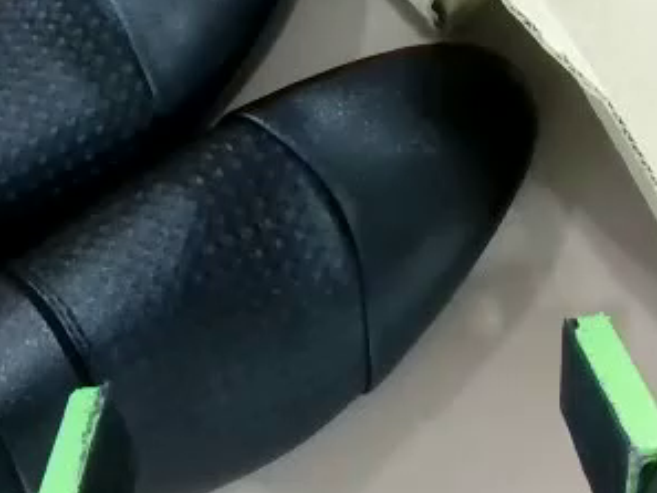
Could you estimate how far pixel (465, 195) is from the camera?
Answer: 8.4 inches
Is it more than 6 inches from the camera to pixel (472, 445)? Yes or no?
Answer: Yes
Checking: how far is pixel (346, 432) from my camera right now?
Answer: 9.8 inches
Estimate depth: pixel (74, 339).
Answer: 7.0 inches
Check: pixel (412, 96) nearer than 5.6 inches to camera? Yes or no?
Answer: No
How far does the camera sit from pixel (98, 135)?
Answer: 8.1 inches
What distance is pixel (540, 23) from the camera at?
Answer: 4.6 inches
